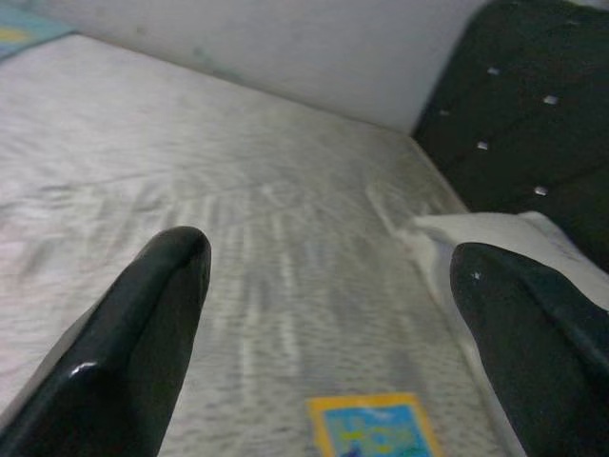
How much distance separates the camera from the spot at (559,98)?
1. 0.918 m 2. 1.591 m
1. 0.918 m
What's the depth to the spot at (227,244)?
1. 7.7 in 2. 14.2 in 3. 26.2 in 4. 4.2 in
3. 26.2 in
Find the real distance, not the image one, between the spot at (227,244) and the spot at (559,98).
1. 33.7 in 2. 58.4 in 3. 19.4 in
1. 33.7 in
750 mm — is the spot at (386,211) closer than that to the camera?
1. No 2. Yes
1. No
